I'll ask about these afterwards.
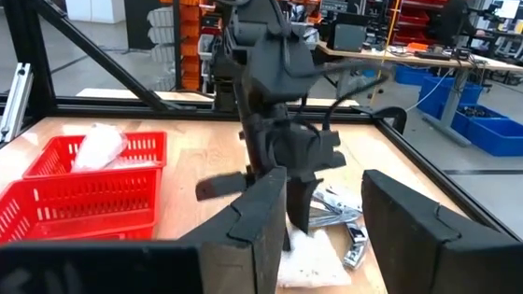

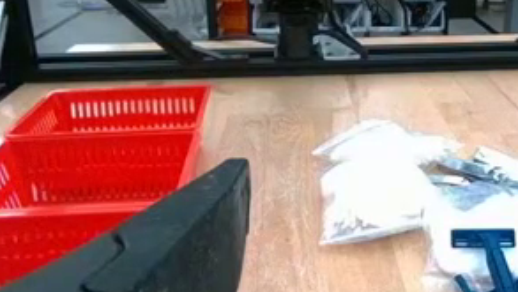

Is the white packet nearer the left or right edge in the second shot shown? right
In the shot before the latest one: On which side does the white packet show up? left
